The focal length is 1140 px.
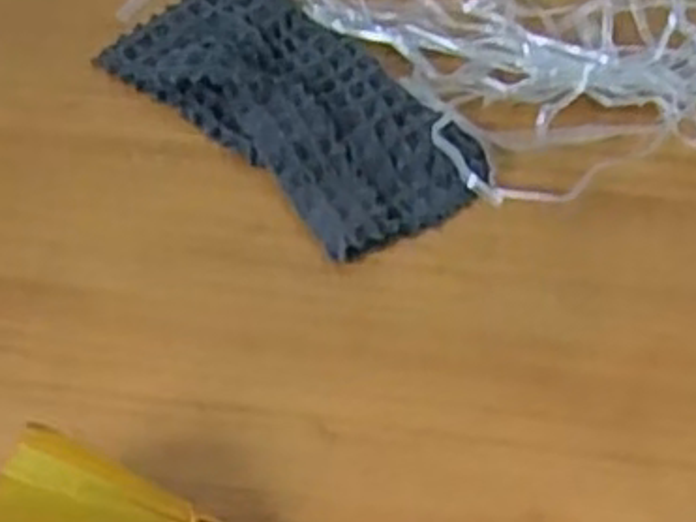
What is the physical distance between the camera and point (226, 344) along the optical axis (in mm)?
475

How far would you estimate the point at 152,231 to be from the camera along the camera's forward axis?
0.508 m

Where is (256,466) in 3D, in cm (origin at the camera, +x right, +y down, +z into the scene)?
(-3.5, 7.9, 44.0)

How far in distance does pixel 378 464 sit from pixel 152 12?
27.4 cm

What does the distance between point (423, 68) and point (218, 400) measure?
202 mm

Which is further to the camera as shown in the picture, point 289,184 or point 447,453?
point 289,184

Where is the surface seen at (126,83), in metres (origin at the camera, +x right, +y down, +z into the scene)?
(-0.108, -0.087, 0.555)

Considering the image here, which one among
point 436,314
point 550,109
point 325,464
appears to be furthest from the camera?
point 550,109

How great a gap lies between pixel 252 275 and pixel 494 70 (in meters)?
0.165

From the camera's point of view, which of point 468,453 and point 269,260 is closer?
point 468,453

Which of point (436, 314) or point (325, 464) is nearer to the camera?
point (325, 464)

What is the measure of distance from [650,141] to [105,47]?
26.9 cm

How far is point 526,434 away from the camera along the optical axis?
0.453 m

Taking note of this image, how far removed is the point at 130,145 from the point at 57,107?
0.045 m

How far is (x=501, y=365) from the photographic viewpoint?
1.557 feet

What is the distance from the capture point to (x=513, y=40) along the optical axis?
1.844 ft

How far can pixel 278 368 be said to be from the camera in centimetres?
46.8

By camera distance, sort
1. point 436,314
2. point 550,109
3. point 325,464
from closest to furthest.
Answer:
point 325,464 < point 436,314 < point 550,109

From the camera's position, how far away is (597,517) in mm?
435

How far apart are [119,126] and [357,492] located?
21.7 centimetres

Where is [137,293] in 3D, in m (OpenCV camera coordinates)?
(-0.090, 0.014, 0.489)

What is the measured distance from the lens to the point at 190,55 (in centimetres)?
54.9

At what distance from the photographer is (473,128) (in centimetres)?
53.6
